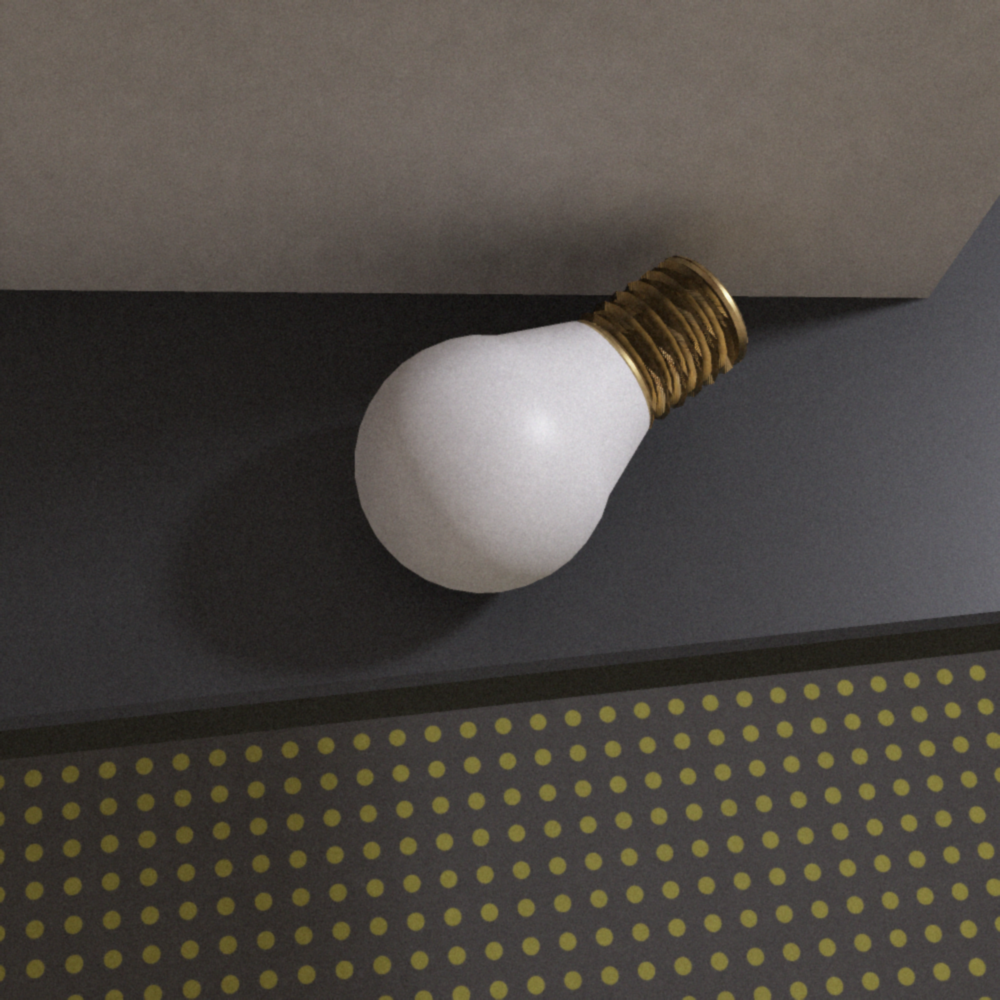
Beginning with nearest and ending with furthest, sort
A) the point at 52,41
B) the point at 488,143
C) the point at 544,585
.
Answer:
1. the point at 52,41
2. the point at 488,143
3. the point at 544,585

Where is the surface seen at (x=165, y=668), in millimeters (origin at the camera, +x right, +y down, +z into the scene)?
(-64, 32, 276)

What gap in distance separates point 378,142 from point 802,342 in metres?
0.106

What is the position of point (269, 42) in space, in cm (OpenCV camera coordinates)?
(-3.7, -7.3, 23.0)

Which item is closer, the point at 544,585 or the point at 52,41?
the point at 52,41

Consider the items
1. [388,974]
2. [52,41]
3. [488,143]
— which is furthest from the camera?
[388,974]

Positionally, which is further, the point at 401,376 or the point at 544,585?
the point at 544,585

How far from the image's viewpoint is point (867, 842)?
113.8 cm

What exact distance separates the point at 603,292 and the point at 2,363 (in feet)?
0.417

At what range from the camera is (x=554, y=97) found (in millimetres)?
245

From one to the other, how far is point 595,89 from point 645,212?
4.1cm

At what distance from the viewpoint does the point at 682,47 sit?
23.4 cm

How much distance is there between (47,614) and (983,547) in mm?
189

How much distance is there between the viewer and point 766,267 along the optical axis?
30.1 cm

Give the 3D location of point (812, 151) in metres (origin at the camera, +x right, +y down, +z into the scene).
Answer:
(0.057, -0.064, 0.262)

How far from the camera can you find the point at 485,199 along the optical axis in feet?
0.901

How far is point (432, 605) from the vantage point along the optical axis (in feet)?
0.932

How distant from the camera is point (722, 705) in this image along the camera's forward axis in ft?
3.840

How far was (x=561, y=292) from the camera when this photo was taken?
310mm

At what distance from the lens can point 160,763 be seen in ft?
3.699

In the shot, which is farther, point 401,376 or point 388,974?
point 388,974

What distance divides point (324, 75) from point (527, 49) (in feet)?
0.112
